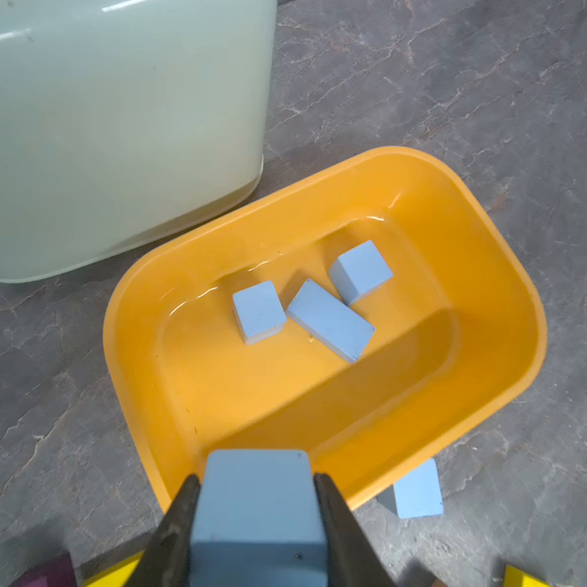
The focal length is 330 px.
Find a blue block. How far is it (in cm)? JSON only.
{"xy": [258, 507], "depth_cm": 8.0}
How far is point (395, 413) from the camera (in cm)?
23.2
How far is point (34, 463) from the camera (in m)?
0.218
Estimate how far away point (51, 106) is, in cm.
13.1
